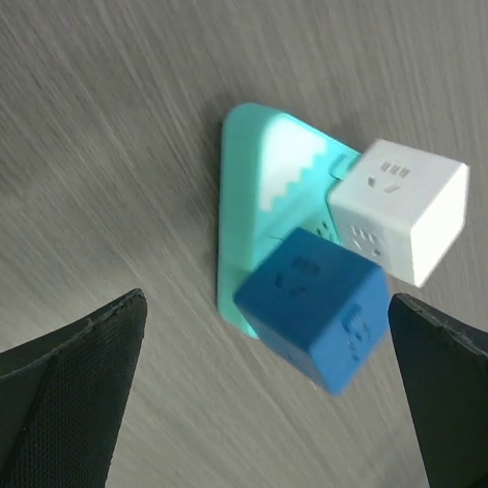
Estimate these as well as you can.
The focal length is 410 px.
Operator: Which way would a fan aimed from the white cube seen at x=399, y=204 at the blue cube seen at x=314, y=300 push the air, left or right as seen by the camera?
A. right B. left
Robot: B.
Operator: Going from the bottom of the image toward the top, which do you get to later: the white cube seen at x=399, y=204 or the blue cube seen at x=314, y=300?
A. the white cube B. the blue cube
Robot: A.
Operator: If the blue cube seen at x=314, y=300 were turned to face the white cube seen at x=399, y=204, would it be facing to the left or right in the photo?
A. left B. right
Robot: B.
Operator: Taking image rows numbered from the top, is the row of the blue cube seen at x=314, y=300 minus the row of the white cube seen at x=399, y=204 positive or negative?
A. positive B. negative
Robot: A.
